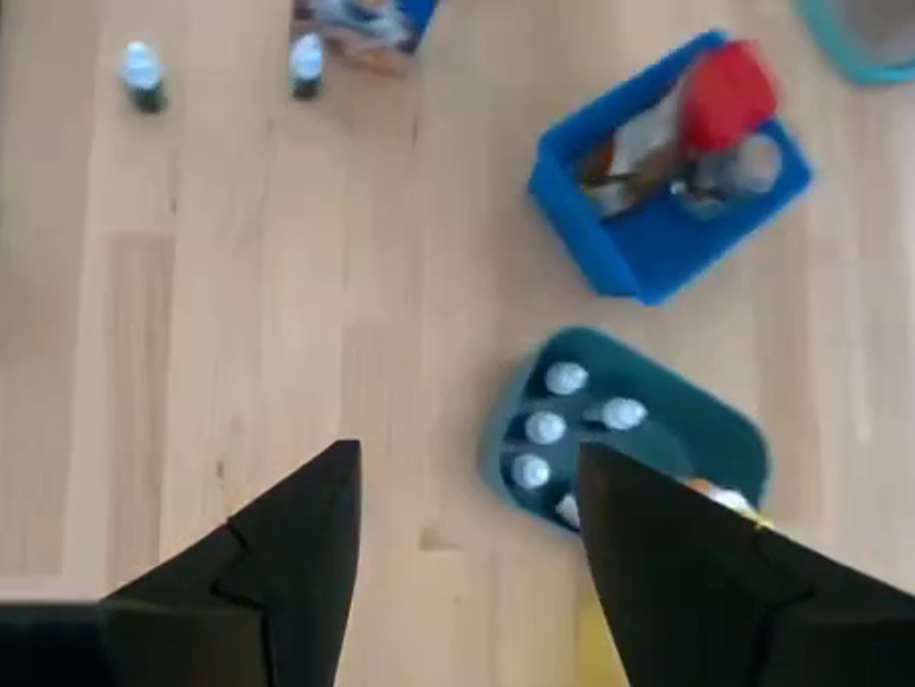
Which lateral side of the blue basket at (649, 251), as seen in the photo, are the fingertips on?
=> Left
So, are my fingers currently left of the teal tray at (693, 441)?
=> Yes
